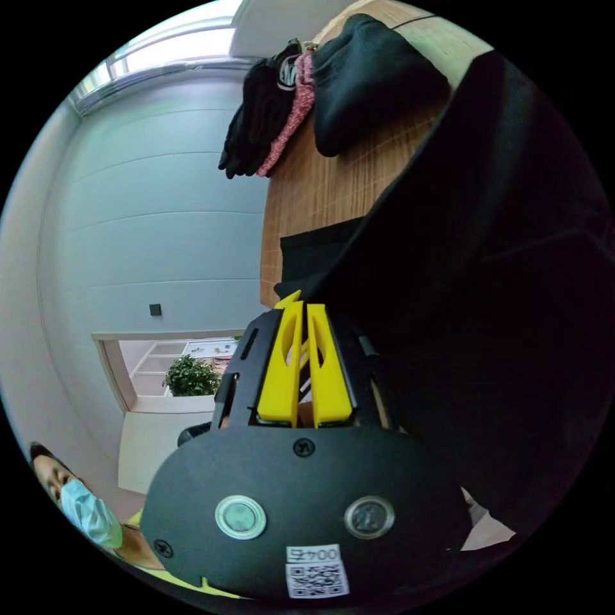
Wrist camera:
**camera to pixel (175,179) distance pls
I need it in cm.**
~94.8 cm.

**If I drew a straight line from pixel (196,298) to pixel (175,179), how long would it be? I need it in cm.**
~102.1 cm.

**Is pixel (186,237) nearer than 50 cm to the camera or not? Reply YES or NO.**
NO.

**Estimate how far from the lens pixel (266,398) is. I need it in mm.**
~64 mm.

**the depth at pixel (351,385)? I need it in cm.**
~6.9 cm.

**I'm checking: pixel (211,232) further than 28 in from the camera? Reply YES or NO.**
YES.

